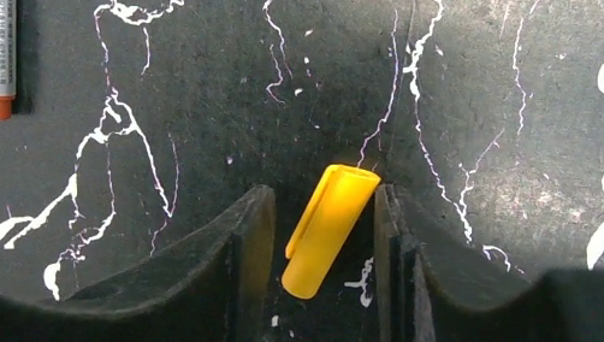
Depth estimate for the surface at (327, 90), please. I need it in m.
0.147 metres.
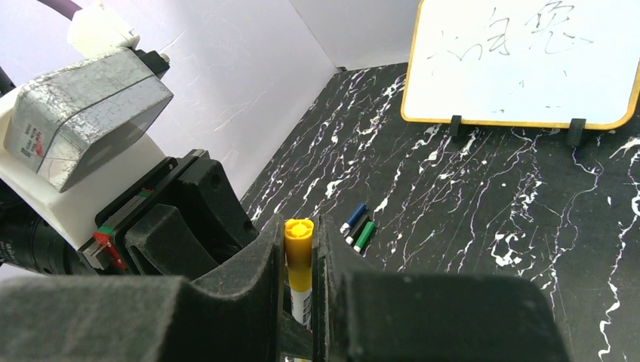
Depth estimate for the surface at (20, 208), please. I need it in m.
0.173 metres.
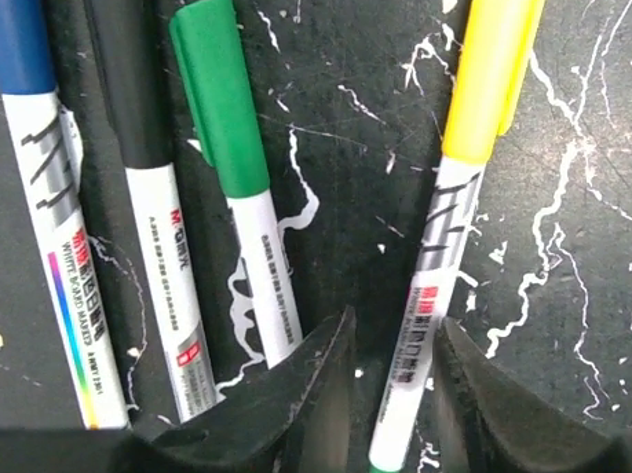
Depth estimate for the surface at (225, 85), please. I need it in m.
0.126 metres.
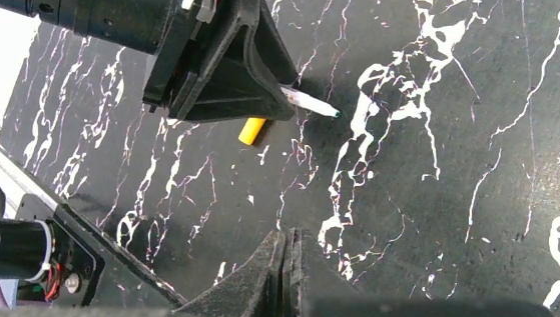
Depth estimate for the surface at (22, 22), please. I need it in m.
0.668 metres.
